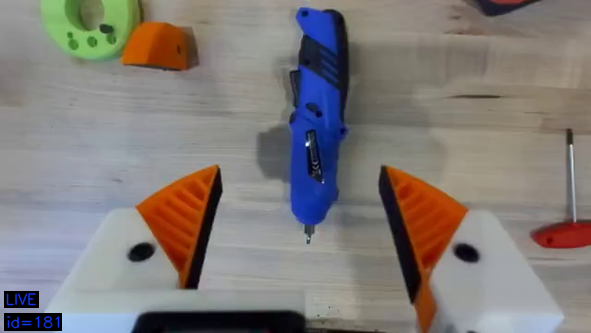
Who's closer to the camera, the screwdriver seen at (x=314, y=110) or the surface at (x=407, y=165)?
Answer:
The screwdriver seen at (x=314, y=110)
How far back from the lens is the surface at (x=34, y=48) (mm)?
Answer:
341 mm
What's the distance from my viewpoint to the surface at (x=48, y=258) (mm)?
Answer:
394 mm
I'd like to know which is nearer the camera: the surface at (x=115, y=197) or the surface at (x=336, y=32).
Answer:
The surface at (x=336, y=32)
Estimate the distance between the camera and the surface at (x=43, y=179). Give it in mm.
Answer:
372 mm
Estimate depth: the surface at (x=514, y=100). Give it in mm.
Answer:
336 mm
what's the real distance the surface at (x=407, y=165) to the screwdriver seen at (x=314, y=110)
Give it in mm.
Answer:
122 mm
